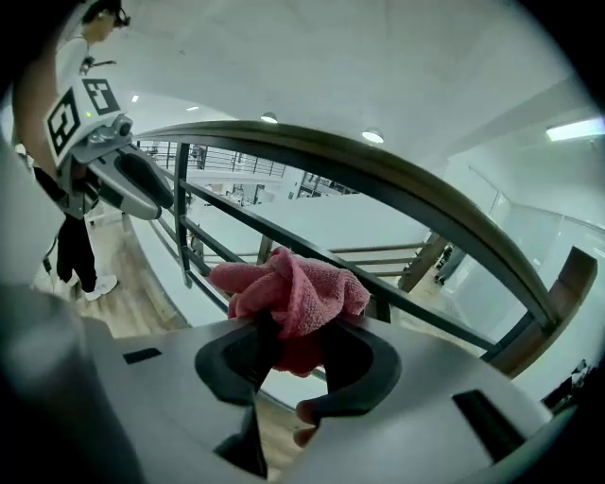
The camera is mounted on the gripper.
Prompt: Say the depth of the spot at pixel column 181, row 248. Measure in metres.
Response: 0.613 m.

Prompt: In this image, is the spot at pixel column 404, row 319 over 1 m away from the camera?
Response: Yes.

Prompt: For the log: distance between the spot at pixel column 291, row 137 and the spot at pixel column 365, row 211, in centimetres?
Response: 161.5 cm.

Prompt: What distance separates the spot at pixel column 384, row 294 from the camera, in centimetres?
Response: 25.8 cm.

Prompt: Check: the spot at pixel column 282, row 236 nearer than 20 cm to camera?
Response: No.

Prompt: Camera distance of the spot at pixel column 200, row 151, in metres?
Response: 4.022 m.

